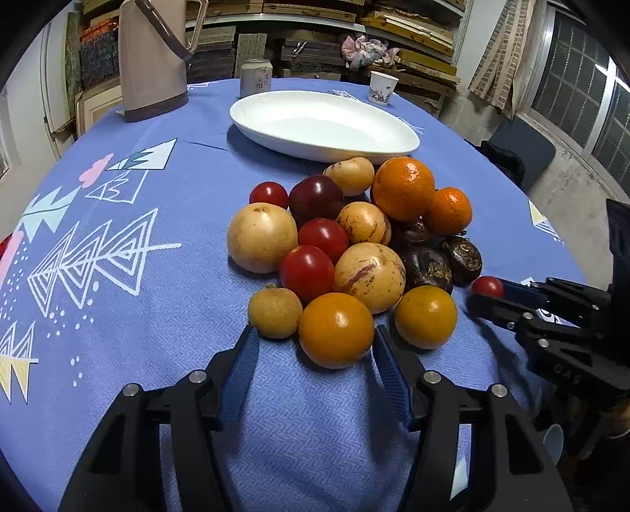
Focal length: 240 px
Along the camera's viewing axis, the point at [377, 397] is 11.4 centimeters out.
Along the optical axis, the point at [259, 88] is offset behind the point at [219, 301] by 23.5 centimeters.
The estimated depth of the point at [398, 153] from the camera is 22.1 centimeters.
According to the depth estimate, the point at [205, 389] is 6.9 centimeters from the camera.
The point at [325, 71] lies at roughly 110.1 centimeters from the camera.
